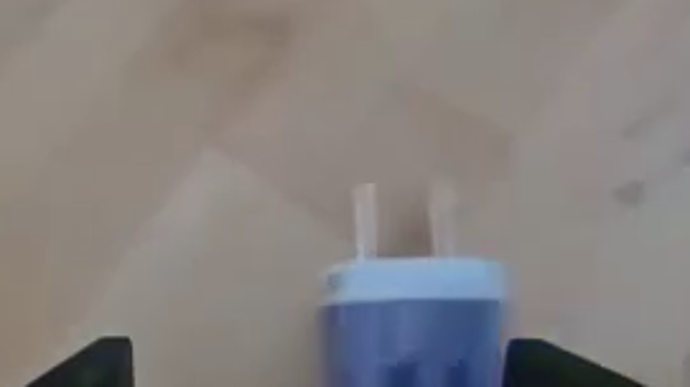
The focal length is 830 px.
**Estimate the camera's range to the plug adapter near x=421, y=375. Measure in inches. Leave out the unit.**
4.7

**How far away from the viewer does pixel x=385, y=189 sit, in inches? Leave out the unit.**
6.2

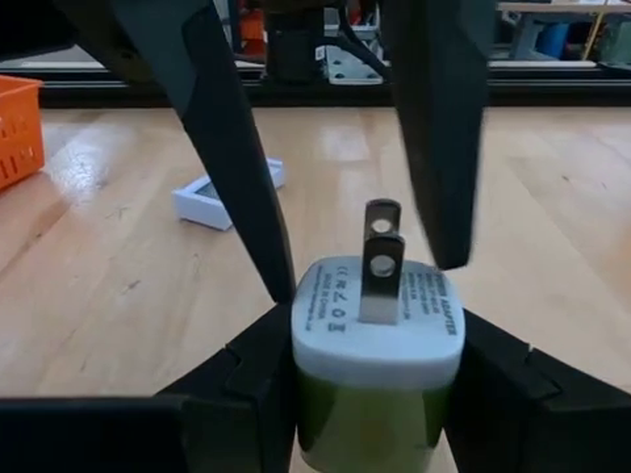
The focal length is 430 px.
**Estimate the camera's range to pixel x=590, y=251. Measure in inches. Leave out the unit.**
8.4

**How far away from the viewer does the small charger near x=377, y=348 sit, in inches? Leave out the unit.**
2.8

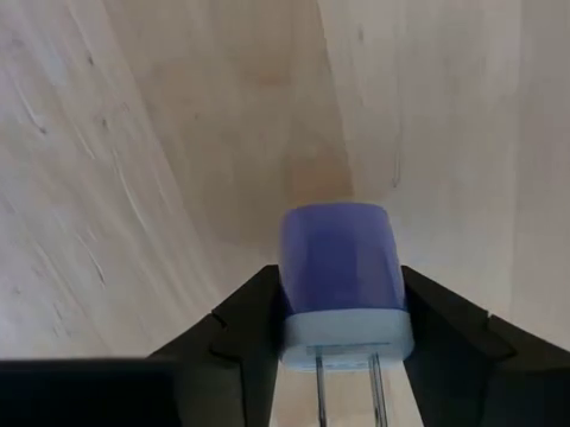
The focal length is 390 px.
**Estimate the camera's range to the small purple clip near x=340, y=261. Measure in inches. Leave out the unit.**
3.2

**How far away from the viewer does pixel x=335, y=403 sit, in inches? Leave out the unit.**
6.5

